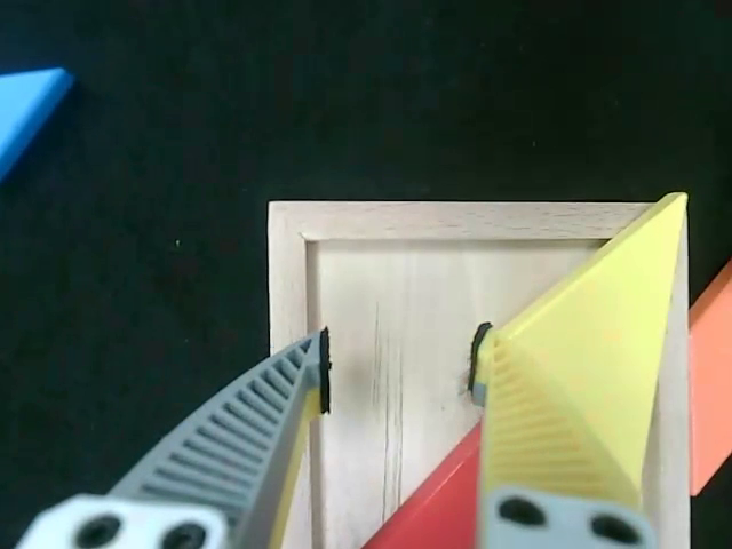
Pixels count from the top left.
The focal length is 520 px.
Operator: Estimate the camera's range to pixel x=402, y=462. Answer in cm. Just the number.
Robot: 14.2
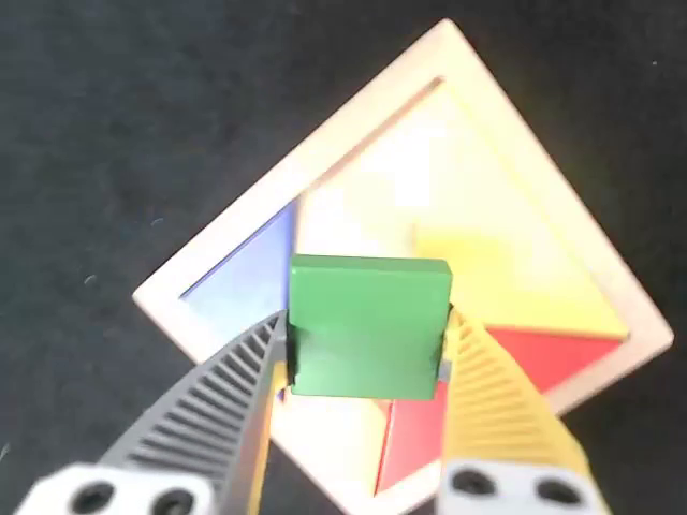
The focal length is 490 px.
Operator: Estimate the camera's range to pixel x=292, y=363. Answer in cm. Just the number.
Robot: 12.0
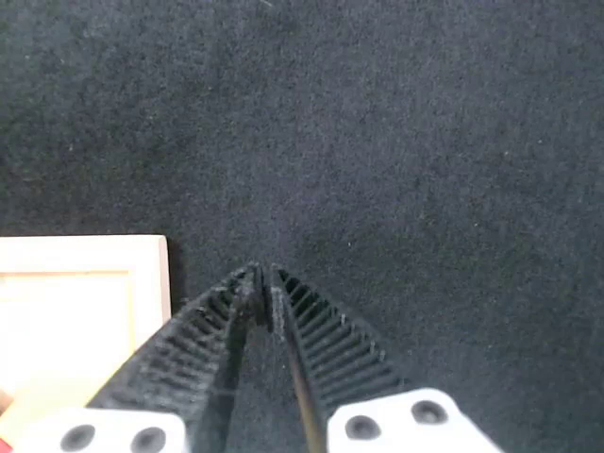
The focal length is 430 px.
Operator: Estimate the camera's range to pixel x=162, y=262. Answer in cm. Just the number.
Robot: 14.3
